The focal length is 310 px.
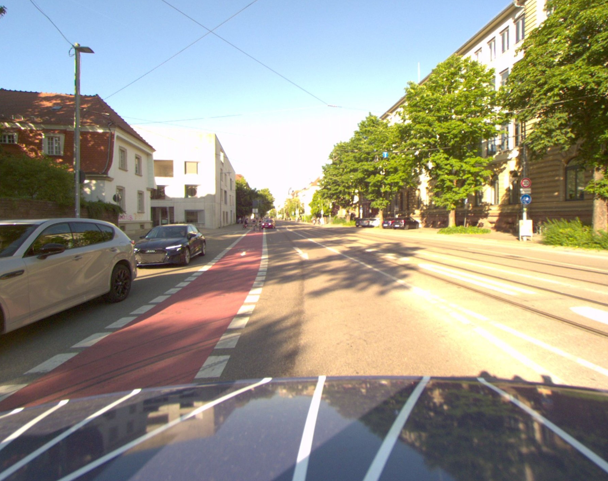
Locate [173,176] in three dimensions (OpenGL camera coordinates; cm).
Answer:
(-1826, 917, -4441)

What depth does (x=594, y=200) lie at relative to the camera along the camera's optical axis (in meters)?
13.6

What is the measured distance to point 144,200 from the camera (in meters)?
28.8

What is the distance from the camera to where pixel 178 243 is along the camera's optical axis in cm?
1086

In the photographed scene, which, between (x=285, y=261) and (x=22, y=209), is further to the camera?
(x=22, y=209)

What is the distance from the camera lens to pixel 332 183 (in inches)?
2201

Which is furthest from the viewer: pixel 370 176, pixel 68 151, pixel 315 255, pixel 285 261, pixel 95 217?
pixel 370 176

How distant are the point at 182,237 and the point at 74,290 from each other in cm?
726

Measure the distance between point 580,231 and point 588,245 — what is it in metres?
1.46

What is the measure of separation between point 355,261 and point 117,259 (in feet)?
24.6

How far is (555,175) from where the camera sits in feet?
69.1

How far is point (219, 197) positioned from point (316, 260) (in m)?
38.8

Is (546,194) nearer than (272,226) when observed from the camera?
Yes

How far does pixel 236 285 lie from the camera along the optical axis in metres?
8.20

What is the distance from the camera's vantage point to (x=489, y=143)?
2819 centimetres

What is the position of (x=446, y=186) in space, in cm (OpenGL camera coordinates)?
(1182, 445, -2458)

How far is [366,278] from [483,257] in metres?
6.29

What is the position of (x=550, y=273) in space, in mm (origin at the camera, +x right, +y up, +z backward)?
(6972, -937, -8330)

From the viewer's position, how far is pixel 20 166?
597 inches

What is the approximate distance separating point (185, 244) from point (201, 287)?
11.7 ft

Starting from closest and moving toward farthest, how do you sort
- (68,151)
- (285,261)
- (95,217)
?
(285,261), (95,217), (68,151)

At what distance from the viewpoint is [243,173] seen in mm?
79600

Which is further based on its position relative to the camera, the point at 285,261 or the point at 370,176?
the point at 370,176
